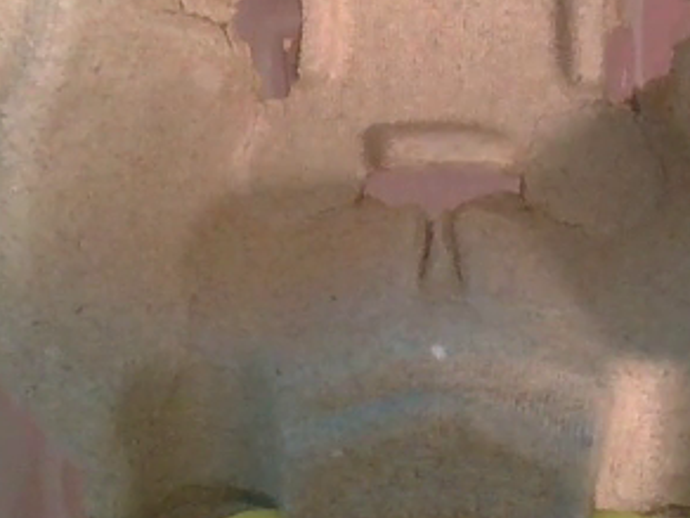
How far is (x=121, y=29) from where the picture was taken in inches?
3.76

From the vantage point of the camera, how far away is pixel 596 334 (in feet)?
0.302

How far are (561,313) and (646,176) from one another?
0.025 meters

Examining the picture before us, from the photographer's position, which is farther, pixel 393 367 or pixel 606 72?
pixel 606 72

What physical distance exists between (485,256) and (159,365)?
0.122 feet

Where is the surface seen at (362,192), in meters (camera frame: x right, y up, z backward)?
(0.002, 0.008, -0.117)

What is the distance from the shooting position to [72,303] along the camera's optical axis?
93mm

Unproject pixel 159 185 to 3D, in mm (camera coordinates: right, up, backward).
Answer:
(-20, 8, -102)

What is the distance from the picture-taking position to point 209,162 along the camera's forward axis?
0.109 m

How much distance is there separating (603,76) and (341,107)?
33 millimetres

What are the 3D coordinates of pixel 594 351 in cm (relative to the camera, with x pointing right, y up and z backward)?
(2.5, -0.9, -8.9)

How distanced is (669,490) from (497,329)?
2.4 centimetres

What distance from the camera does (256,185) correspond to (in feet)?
0.375

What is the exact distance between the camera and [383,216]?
0.112m

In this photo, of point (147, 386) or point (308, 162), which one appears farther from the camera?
point (308, 162)

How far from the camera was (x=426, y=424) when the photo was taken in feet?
0.279

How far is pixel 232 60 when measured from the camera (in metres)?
0.110

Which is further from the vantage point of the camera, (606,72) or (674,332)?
(606,72)

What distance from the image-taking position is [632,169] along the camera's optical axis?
109mm

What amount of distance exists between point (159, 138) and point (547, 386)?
49mm

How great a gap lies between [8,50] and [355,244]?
42 millimetres
